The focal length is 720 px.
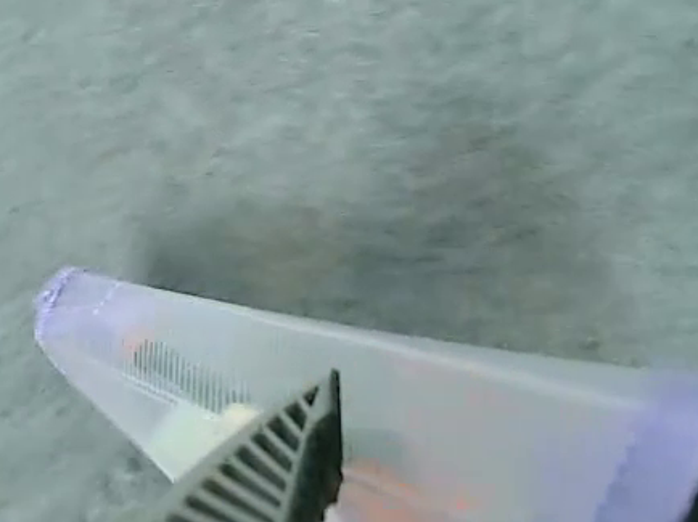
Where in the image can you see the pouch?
[502,439]

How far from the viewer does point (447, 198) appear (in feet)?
1.08

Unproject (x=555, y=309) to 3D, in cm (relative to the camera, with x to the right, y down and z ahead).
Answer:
(9.0, 2.1, 31.1)

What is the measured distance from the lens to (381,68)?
0.35 meters

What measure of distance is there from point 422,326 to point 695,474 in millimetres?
218

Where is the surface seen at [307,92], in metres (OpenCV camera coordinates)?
(-0.019, -0.080, 0.348)

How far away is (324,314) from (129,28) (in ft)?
0.56

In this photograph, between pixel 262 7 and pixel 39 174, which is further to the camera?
pixel 262 7

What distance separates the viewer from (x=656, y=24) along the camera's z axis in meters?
0.36

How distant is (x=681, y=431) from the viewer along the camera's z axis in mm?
97

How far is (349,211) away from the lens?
1.075ft

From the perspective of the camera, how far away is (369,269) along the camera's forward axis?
0.32 metres

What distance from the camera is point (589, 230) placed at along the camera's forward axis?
32.3 centimetres

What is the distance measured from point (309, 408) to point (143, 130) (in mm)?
254

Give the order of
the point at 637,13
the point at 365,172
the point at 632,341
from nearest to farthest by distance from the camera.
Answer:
the point at 632,341 → the point at 365,172 → the point at 637,13

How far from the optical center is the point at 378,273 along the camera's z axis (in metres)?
0.32

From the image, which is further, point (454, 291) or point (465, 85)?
point (465, 85)

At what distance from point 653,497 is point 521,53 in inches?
11.62
